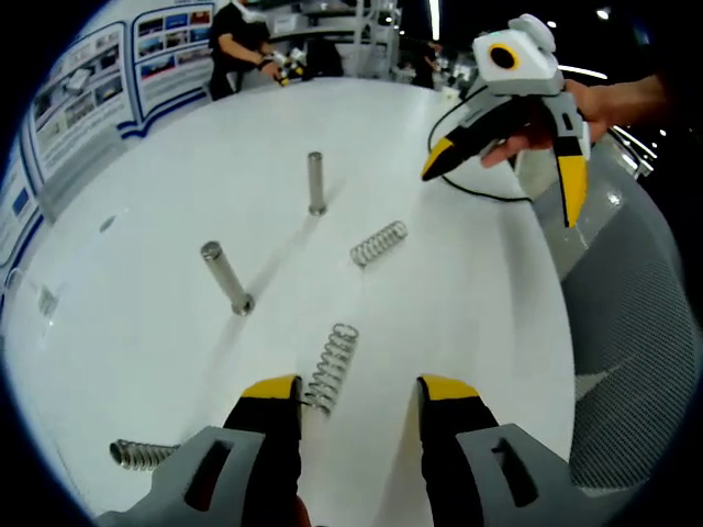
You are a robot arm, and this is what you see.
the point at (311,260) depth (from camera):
17.7 centimeters
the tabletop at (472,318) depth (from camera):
15.2 centimeters
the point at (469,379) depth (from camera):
12.5 centimeters
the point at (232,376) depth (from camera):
11.7 centimeters
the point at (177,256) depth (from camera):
17.1 centimeters
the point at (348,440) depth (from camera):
10.1 centimeters
